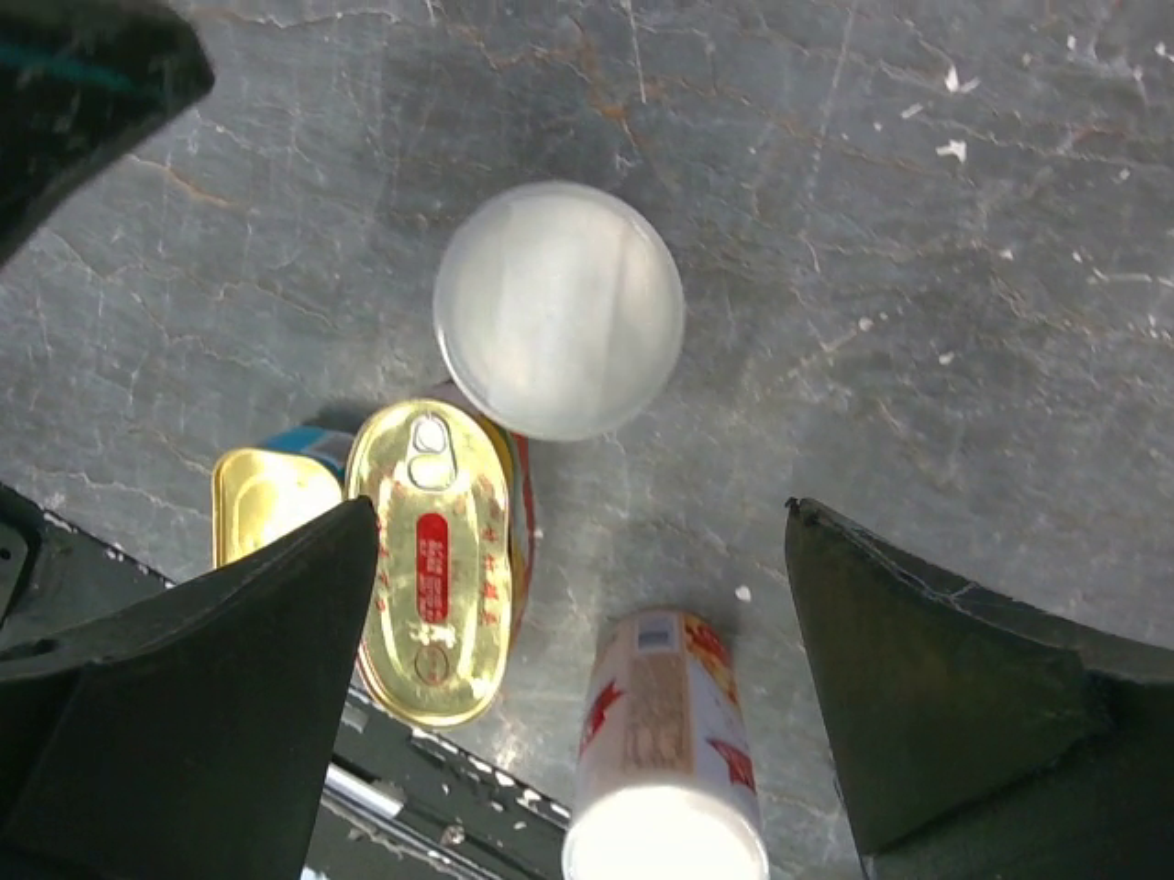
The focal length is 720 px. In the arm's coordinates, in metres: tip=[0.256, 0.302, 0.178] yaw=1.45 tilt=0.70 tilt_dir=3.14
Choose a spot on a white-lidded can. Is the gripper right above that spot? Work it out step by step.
White-lidded can: at (666, 798)
Spot straight below the gripper: (619, 404)
Gap right in the image ≈ 0.022 m
Gap up in the image ≈ -0.105 m
Image right, in the arm's axes = (cos(yaw), sin(yaw)) = (cos(1.45), sin(1.45)) = (0.121, 0.993)
Image up, in the arm's axes = (-sin(yaw), cos(yaw)) = (-0.993, 0.121)
Move = gap right × image right + gap up × image up = 0.022 × (0.121, 0.993) + (-0.105) × (-0.993, 0.121) = (0.107, 0.009) m
Goal = tip + move = (0.256, 0.302) + (0.107, 0.009) = (0.363, 0.311) m
Distance to move = √(0.107² + 0.009²) = 0.107 m
Lined up (within 0.02 m)? 0.107 ≥ 0.02, so no
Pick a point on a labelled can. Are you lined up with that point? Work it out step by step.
Labelled can: at (443, 475)
Spot straight below the gripper: (619, 404)
Gap right in the image ≈ -0.068 m
Gap up in the image ≈ -0.023 m
Image right, in the arm's axes = (cos(yaw), sin(yaw)) = (cos(1.45), sin(1.45)) = (0.121, 0.993)
Image up, in the arm's axes = (-sin(yaw), cos(yaw)) = (-0.993, 0.121)
Move = gap right × image right + gap up × image up = -0.068 × (0.121, 0.993) + (-0.023) × (-0.993, 0.121) = (0.015, -0.070) m
Goal = tip + move = (0.256, 0.302) + (0.015, -0.070) = (0.271, 0.232) m
Distance to move = √(0.015² + (-0.070)²) = 0.072 m
Lined up (within 0.02 m)? 0.072 ≥ 0.02, so no
